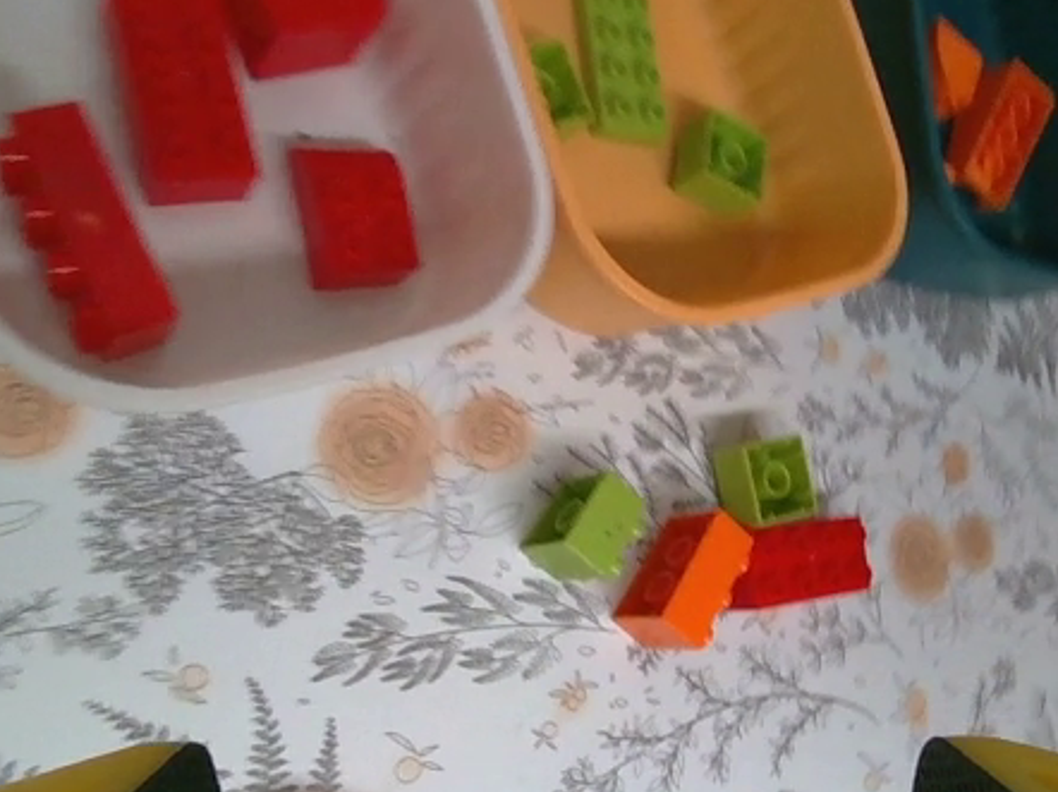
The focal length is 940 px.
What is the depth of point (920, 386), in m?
0.45
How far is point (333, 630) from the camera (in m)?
0.29
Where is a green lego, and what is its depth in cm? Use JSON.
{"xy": [618, 46], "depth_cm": 37.2}
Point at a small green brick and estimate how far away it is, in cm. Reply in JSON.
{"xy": [719, 154], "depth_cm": 37.4}
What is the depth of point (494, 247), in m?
0.28
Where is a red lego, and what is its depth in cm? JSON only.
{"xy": [53, 171], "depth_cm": 24.1}
